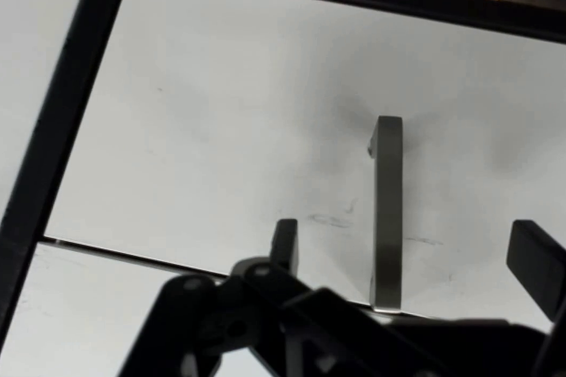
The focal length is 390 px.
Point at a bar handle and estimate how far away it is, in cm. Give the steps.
Position in the image: (389, 214)
Endpoints: (385, 116), (385, 310)
Apparent span = 310 − 116 = 194 px
Real span ≈ 8.9 cm
Depth = focal length × real span ÷ apparent span = 390 × 8.9 ÷ 194 = 17.9 cm
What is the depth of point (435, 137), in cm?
21.4
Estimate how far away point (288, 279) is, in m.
0.112
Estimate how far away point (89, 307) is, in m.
0.198
